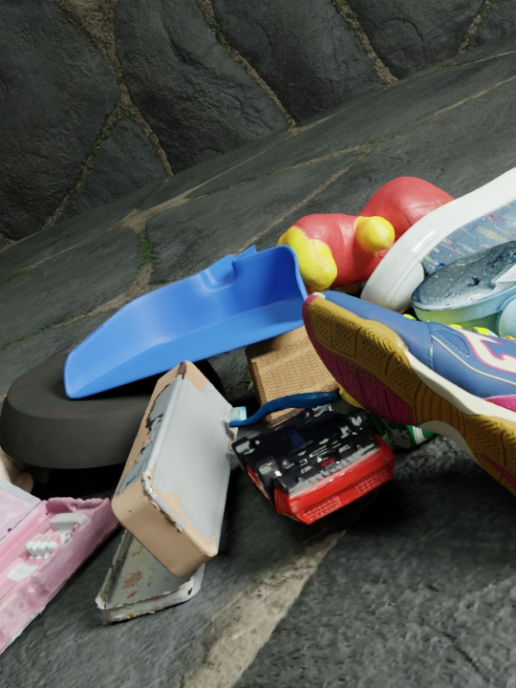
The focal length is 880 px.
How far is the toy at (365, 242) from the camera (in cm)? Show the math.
Edges: (303, 283), (450, 194)
Actual size ≈ 18.2 cm
Size in pixels = √((450 - 303)² + (283 - 194)²) = 172 px
Distance from the camera = focal length · actual size / size in pixels = 880 · 18.2 / 172 = 93.1 cm
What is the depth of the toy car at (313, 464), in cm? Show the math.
Edges: (257, 490), (375, 427)
Actual size ≈ 9.4 cm
Size in pixels = √((375 - 257)² + (490 - 427)²) = 134 px
Distance from the camera = focal length · actual size / size in pixels = 880 · 9.4 / 134 = 61.7 cm
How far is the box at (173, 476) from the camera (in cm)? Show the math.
Edges: (187, 362), (145, 615)
Actual size ≈ 19.2 cm
Size in pixels = √((187 - 145)² + (615 - 362)²) = 256 px
Distance from the camera = focal length · actual size / size in pixels = 880 · 19.2 / 256 = 66.0 cm
